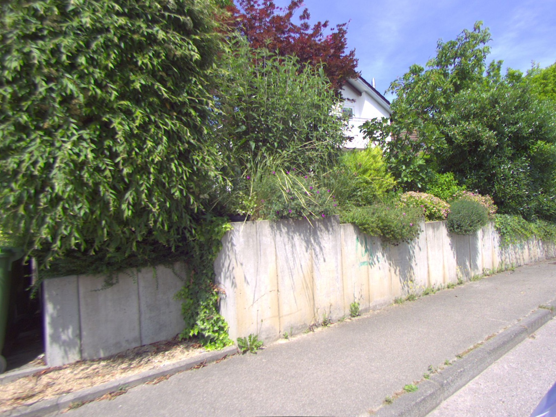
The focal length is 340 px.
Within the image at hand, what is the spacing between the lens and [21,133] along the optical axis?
7.99ft

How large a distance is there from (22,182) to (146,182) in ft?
2.63

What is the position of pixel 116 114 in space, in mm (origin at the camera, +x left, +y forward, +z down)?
(1186, 2604, -669)

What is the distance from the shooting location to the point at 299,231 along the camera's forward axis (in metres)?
3.73

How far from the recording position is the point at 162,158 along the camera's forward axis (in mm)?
2844

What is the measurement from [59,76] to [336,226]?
2.98 meters

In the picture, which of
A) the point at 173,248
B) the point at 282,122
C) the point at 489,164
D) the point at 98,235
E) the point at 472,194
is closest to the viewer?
the point at 98,235

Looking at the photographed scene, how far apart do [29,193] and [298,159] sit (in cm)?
278

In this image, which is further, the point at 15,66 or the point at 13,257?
the point at 13,257

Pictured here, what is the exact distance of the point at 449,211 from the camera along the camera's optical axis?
579 cm

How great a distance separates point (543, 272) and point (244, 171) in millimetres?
6465

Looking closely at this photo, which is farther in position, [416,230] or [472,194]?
[472,194]

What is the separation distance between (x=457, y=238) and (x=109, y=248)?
17.7ft

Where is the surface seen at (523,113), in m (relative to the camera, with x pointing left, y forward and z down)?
(-5.56, 7.52, -2.08)

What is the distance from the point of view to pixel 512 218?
23.3ft

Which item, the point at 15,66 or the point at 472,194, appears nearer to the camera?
the point at 15,66

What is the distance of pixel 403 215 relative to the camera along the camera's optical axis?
15.2ft

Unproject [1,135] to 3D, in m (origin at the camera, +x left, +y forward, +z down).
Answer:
(1.79, 2.33, -0.46)

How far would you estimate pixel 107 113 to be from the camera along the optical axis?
2582 millimetres

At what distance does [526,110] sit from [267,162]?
6.76 m

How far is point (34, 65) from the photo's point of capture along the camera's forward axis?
7.63ft

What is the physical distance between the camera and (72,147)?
2496mm

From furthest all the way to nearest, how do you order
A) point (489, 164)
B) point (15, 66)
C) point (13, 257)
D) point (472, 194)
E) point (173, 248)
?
point (489, 164)
point (472, 194)
point (173, 248)
point (13, 257)
point (15, 66)
